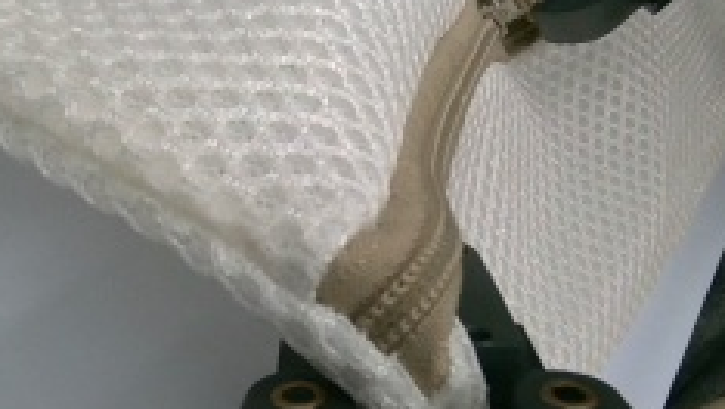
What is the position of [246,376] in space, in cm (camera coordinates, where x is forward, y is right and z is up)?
(10.4, -1.9, -2.7)

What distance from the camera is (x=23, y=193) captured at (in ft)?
0.363

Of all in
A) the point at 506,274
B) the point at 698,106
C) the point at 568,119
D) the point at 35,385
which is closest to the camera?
the point at 35,385

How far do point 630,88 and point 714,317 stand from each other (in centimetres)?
12.9

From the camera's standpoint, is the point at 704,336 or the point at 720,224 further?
the point at 704,336

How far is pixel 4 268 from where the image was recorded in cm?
10.3

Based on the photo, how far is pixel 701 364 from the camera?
256mm

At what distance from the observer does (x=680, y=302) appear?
173 millimetres

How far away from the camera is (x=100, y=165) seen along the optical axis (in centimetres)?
7.5

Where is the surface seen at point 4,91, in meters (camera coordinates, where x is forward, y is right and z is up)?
(0.077, -0.042, 0.013)

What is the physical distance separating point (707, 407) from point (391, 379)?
0.740ft

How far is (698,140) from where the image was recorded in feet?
0.633

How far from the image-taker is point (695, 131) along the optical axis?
0.192 metres

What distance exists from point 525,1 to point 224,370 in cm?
9.0

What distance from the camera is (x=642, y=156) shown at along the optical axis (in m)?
0.173

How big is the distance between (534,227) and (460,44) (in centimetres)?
4.0

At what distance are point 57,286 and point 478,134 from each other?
0.086 m

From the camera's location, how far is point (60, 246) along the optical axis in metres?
0.109

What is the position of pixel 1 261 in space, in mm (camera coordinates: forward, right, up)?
(103, -58, -9)

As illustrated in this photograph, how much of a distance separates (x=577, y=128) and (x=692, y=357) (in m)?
0.138

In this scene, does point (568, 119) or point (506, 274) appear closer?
point (506, 274)

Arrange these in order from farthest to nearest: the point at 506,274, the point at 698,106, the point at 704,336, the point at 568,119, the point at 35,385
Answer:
the point at 704,336, the point at 698,106, the point at 568,119, the point at 506,274, the point at 35,385
